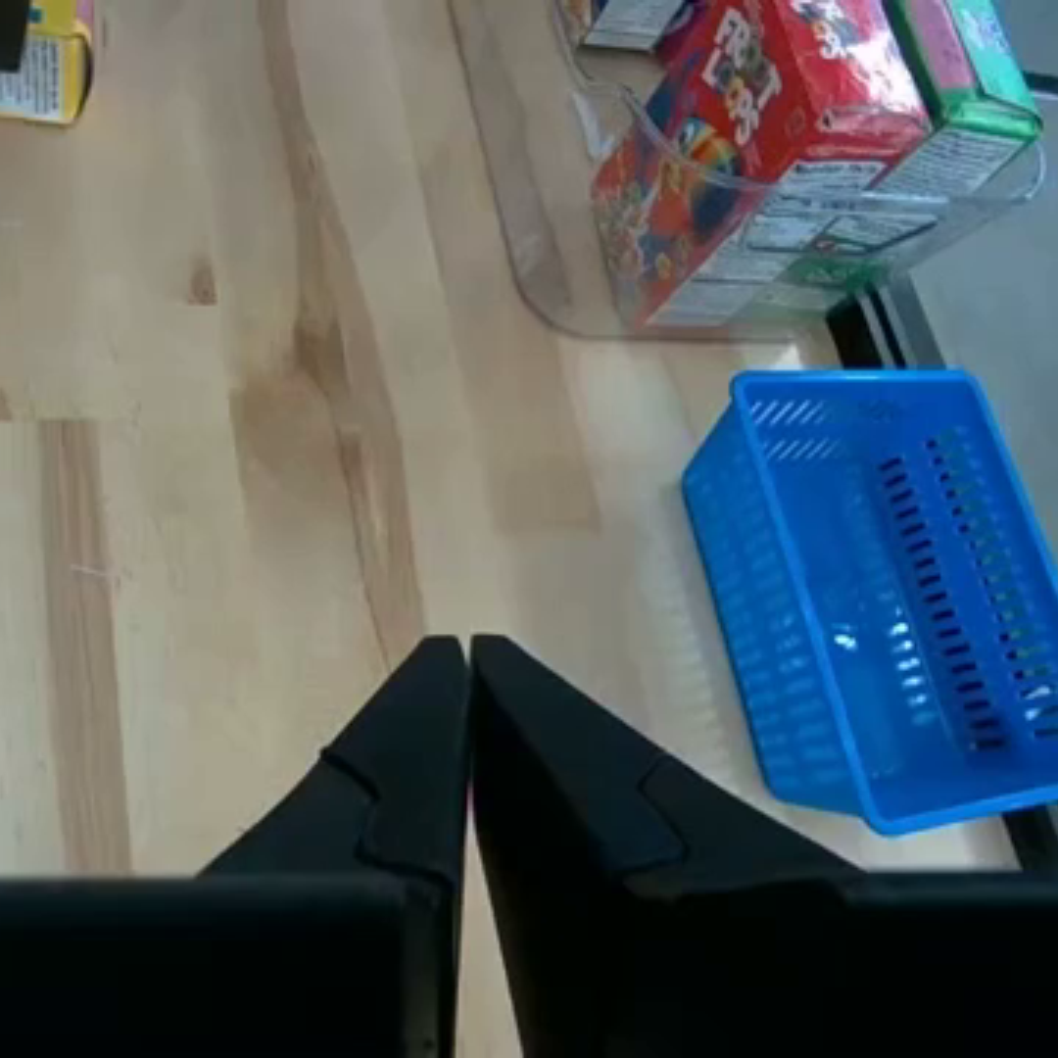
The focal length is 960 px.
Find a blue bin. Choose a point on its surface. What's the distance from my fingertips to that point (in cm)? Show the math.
Where the fingertips would meet: pixel (488, 692), depth ≈ 10.9 cm
Blue bin: pixel (933, 721), depth ≈ 36.2 cm
Ahead = object depth - fingertip depth = 36.2 - 10.9 = 25.3 cm
Right of the fingertips ≈ 19.4 cm
Down from the fingertips ≈ 5.5 cm
Straight-line distance = √(ahead² + right² + down²) = √(25.3² + 19.4² + 5.5²) = 32.4 cm
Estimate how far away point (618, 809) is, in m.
0.07
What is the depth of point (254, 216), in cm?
36.1
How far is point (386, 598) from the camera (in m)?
0.32
